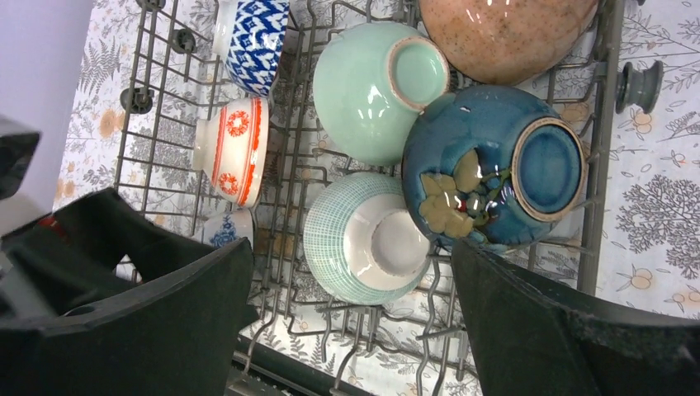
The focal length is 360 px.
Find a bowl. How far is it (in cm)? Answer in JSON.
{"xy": [366, 243], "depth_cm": 24.9}
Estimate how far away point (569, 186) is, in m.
0.213
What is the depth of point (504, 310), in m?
0.096
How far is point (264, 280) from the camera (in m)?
0.395
